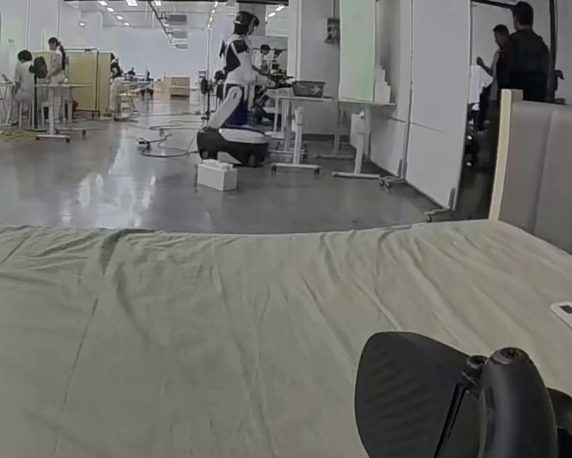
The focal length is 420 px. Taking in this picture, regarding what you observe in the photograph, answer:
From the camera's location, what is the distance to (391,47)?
146.57 inches

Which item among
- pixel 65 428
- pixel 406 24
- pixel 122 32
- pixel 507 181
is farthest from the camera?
pixel 122 32

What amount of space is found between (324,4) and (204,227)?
4.476 meters

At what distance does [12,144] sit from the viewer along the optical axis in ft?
14.032

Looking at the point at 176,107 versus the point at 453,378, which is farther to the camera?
the point at 176,107

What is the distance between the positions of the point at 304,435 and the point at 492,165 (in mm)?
4864

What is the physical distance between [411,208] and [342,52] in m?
2.197

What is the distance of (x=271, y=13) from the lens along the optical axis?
6746mm

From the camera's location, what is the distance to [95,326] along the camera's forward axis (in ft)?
1.828

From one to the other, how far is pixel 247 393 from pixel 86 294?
0.327 m

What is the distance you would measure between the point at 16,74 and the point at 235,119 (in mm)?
3537

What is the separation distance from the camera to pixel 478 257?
3.108 ft

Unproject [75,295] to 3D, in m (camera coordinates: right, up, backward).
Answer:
(-0.333, -0.121, -0.623)

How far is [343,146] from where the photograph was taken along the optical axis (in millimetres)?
5406

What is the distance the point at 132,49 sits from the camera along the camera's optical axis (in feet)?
20.425

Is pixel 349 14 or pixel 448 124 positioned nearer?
pixel 448 124

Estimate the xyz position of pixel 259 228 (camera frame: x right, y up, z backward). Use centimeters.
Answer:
(-15.7, 0.1, -251.1)

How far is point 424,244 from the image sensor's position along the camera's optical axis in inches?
40.04

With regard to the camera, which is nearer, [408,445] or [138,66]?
[408,445]

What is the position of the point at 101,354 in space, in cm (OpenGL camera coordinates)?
(-22.7, -17.3, -50.1)

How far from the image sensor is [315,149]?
17.090 feet

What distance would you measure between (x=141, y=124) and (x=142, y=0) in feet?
7.460

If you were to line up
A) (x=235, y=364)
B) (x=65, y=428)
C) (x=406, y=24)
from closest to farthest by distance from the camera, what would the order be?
(x=65, y=428), (x=235, y=364), (x=406, y=24)
